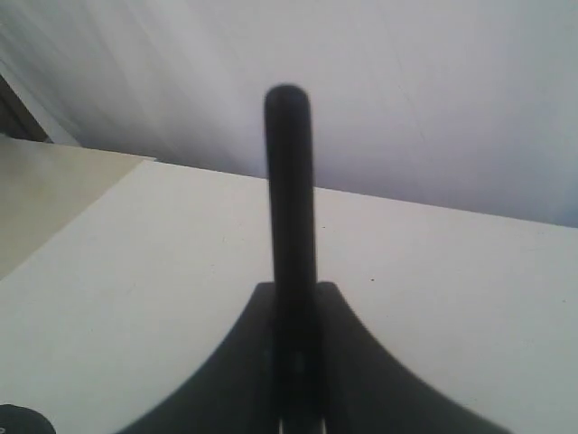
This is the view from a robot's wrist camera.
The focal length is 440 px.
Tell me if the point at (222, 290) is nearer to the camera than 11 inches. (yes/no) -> No
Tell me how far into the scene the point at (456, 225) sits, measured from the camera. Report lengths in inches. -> About 21.7 inches.
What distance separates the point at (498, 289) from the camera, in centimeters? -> About 45.8 centimeters.
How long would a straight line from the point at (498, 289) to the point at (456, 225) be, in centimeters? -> It's about 11.0 centimeters.
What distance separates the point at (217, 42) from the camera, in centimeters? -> The camera is 75.7 centimeters from the point at (217, 42).
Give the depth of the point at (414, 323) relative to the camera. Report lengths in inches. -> Close to 18.5 inches.
